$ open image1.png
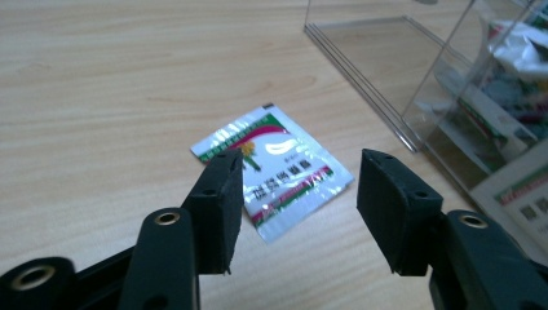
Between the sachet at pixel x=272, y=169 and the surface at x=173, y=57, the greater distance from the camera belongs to the surface at x=173, y=57.
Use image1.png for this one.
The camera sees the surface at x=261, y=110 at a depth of 8 inches.
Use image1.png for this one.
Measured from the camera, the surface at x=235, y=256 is 6 inches away.
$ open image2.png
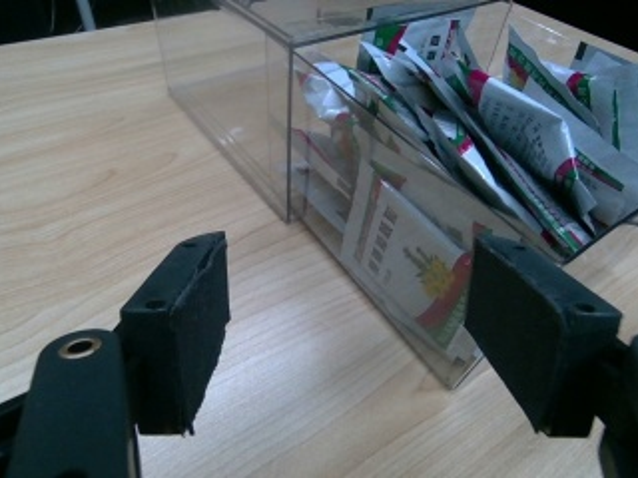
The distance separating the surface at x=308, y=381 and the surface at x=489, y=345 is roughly 5 inches.
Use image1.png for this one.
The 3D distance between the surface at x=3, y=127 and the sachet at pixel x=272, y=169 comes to 7 inches.
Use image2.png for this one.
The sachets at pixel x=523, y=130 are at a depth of 6 inches.
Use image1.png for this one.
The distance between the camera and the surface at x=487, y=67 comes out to 6 inches.
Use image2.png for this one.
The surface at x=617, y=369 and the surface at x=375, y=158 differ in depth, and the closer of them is the surface at x=617, y=369.
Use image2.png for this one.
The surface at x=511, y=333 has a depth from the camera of 3 inches.
